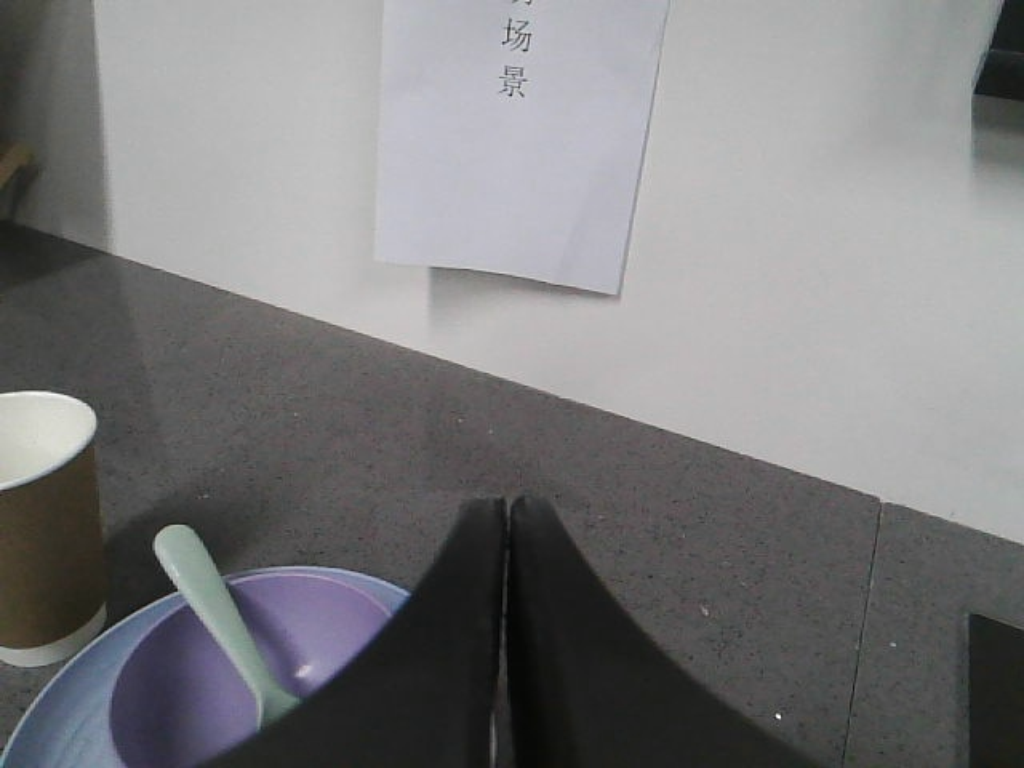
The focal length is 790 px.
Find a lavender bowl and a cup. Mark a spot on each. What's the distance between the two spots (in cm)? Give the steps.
Lavender bowl: pixel (183, 708), depth ≈ 38.8 cm
Cup: pixel (52, 528), depth ≈ 38.8 cm
Gap in the image plane ≈ 10.7 cm
Depth gap = 38.8 - 38.8 = 0.0 cm
Distance = √(gap in the image plane² + depth gap²) = √(10.7² + 0.0²) = 10.7 cm
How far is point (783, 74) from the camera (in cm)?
53.6
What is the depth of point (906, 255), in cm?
54.3
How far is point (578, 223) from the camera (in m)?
0.63
